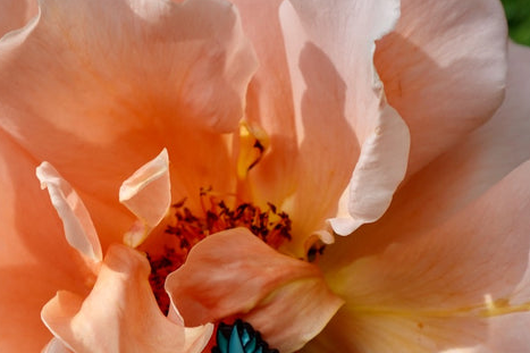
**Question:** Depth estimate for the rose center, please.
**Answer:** 24.4 centimeters.

